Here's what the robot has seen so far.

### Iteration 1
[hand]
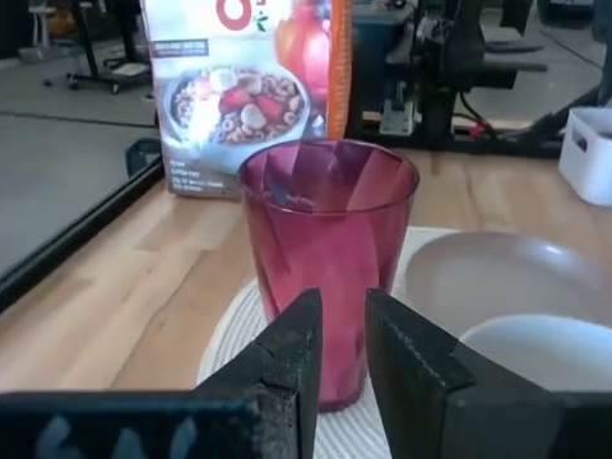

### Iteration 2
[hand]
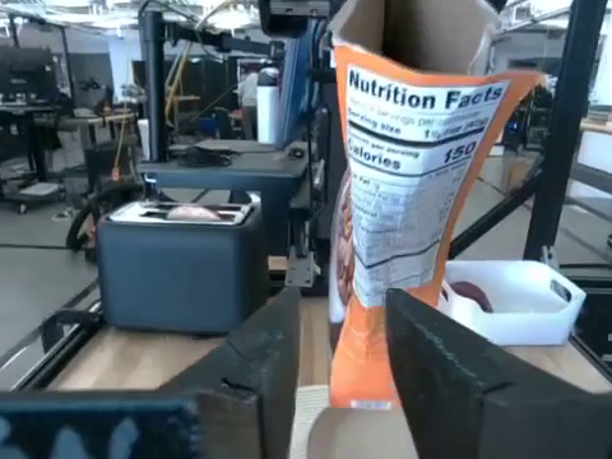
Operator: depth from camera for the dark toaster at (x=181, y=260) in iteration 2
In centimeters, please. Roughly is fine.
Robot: 57 centimetres.
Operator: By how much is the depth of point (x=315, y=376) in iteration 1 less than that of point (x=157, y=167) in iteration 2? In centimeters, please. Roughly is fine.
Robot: 108 centimetres.
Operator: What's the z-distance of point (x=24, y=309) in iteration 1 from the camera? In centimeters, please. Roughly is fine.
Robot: 35 centimetres.
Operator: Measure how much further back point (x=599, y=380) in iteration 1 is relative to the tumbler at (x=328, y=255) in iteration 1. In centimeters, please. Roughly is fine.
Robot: 5 centimetres.
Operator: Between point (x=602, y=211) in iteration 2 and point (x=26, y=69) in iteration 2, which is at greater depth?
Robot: Point (x=26, y=69) in iteration 2.
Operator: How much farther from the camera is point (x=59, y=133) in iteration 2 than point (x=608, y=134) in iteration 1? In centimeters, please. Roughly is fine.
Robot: 433 centimetres.
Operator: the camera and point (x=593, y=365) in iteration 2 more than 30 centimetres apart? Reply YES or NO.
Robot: YES.
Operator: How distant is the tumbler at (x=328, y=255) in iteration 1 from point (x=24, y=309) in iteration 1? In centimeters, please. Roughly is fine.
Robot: 31 centimetres.
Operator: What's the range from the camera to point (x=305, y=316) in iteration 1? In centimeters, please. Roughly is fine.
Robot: 9 centimetres.
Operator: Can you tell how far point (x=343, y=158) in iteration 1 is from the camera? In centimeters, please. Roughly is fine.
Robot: 24 centimetres.
